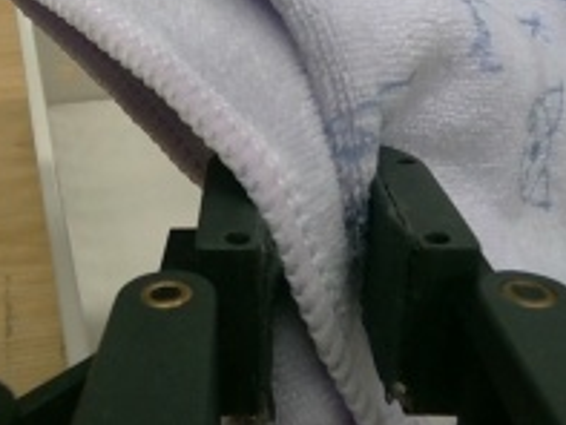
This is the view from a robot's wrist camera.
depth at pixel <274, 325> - 96 millimetres
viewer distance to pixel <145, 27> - 85 millimetres
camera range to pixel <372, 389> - 99 millimetres
